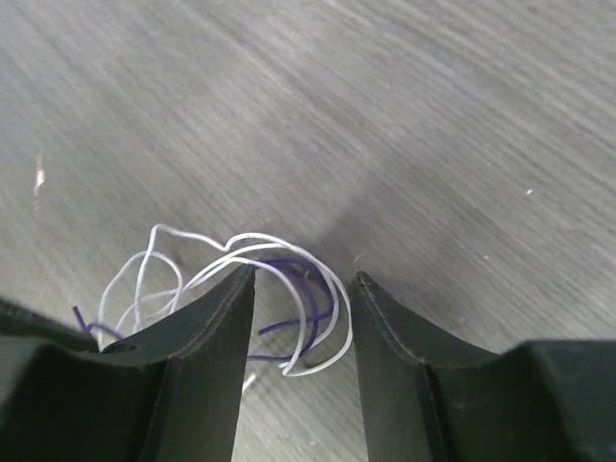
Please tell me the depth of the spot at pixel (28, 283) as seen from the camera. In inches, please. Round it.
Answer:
9 inches
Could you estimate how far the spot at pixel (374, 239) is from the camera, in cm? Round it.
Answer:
15 centimeters
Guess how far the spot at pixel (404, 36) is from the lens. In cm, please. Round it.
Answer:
15 centimeters
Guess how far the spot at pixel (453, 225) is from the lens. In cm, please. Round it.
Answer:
14 centimeters
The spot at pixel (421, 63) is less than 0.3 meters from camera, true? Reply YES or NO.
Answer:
YES
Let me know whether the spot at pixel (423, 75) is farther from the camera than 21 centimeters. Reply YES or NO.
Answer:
NO
